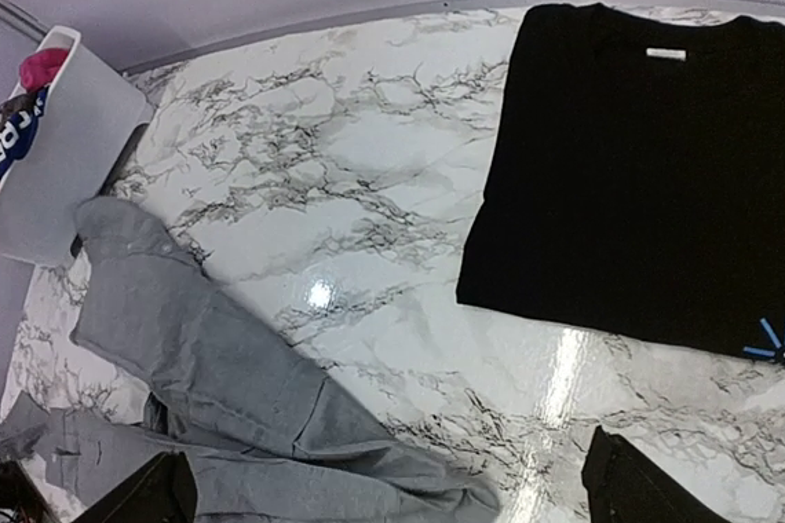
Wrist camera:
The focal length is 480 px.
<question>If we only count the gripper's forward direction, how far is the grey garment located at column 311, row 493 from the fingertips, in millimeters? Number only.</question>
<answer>136</answer>
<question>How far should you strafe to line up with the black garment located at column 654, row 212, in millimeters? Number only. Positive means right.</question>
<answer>180</answer>
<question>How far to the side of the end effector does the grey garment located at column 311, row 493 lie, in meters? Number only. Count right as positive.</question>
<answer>-0.046</answer>
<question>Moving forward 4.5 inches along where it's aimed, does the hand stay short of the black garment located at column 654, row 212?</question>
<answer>yes</answer>
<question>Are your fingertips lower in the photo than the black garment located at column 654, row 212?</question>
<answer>yes</answer>
